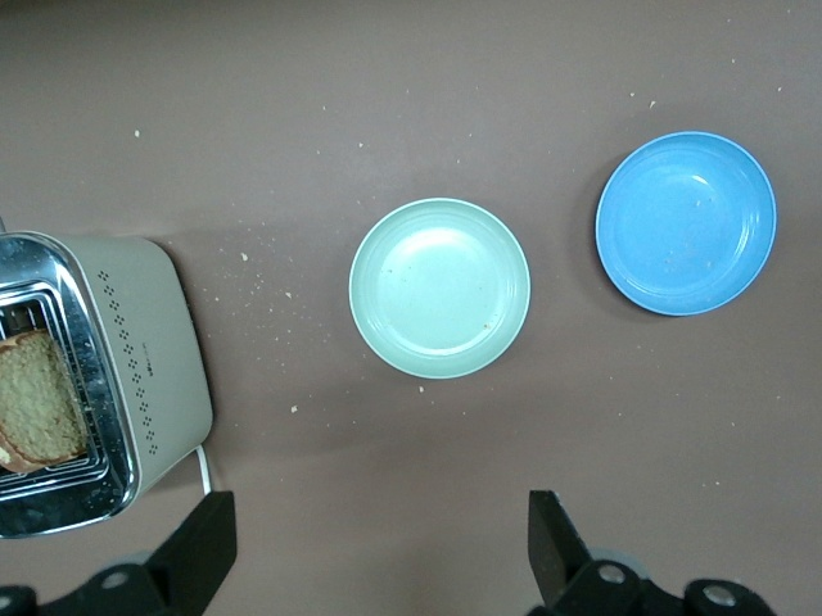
The blue plate seen at <686, 222> has a width of 19.8 cm.
Between the toaster seen at <149, 374> and the pale green plate seen at <439, 289>, the one that comes first in depth is the toaster.
From the image, the width of the pale green plate seen at <439, 289> is estimated at 19.8 cm.
Measured from the camera, the blue plate seen at <686, 222> is 54.9 cm away.
